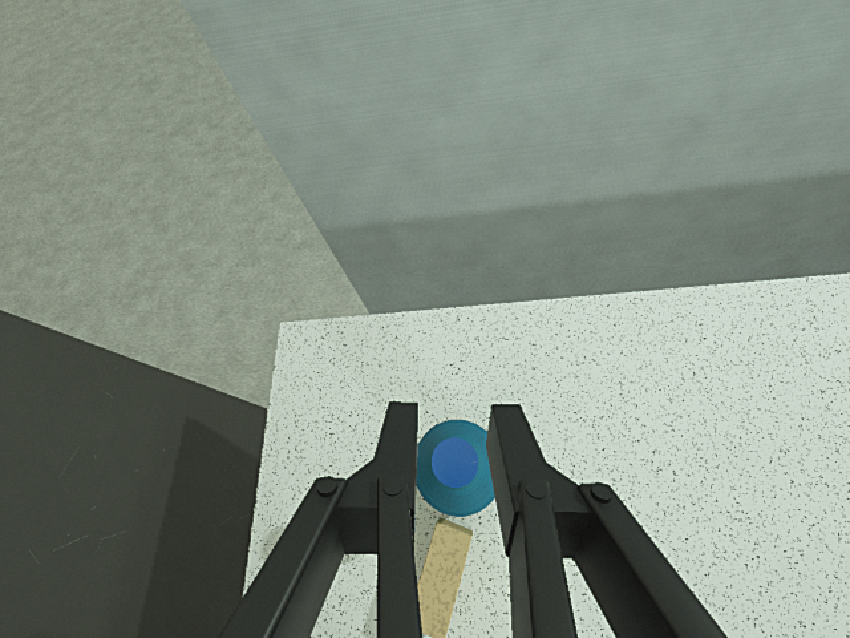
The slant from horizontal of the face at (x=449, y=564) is 0 degrees.
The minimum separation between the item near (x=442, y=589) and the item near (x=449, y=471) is 1.3 cm.
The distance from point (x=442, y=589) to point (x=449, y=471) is 14.7 cm.
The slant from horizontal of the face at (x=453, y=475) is 0 degrees.
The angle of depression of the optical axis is 65 degrees.
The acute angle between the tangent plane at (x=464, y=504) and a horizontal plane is 56 degrees.
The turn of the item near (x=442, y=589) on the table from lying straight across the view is 71 degrees.
